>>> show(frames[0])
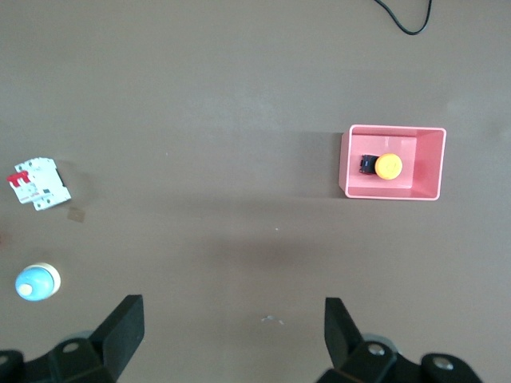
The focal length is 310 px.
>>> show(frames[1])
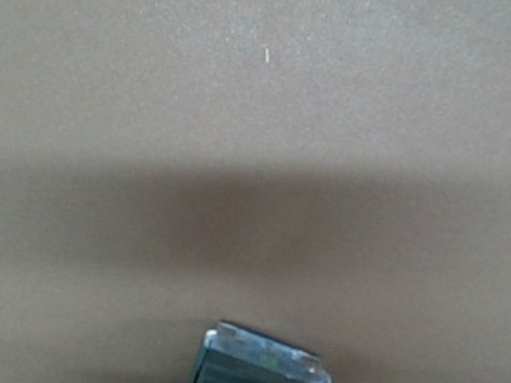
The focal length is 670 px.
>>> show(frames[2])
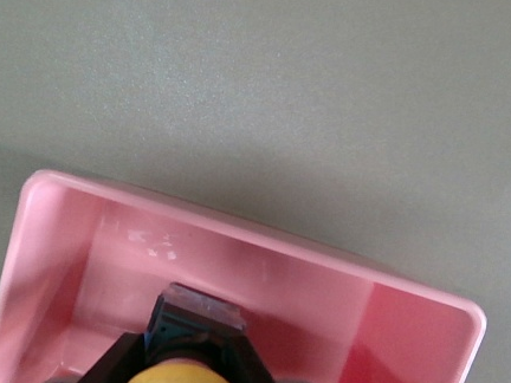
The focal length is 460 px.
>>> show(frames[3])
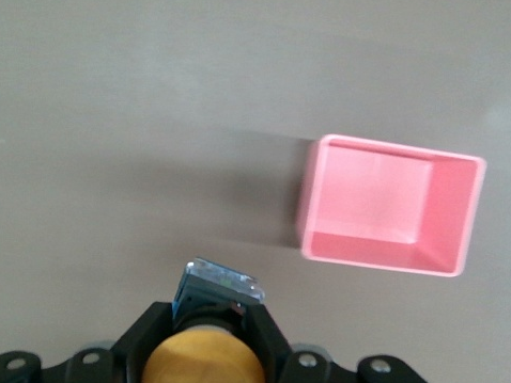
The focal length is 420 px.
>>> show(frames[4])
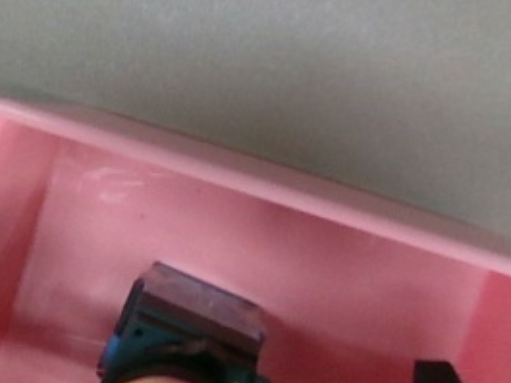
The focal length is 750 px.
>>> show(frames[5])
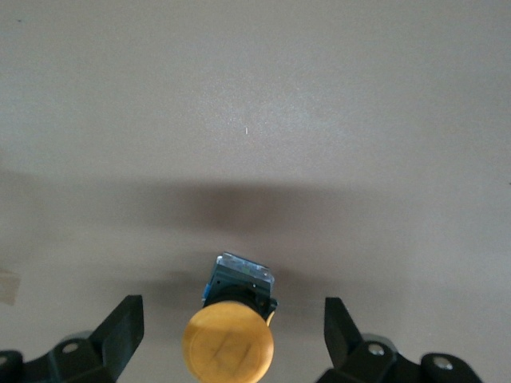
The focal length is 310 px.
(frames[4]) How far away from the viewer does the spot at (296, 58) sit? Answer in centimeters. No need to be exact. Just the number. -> 20
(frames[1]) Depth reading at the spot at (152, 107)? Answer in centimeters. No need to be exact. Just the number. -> 20
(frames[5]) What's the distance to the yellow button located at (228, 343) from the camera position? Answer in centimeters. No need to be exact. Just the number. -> 13
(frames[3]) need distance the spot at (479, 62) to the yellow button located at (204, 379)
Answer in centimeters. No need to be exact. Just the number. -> 42
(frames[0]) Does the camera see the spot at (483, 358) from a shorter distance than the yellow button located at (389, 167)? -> no
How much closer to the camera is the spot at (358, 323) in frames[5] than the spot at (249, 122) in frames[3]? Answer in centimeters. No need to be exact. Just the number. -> 20
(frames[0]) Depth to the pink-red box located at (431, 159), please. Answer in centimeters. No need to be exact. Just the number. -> 48
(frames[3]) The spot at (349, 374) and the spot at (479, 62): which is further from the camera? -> spot at (479, 62)
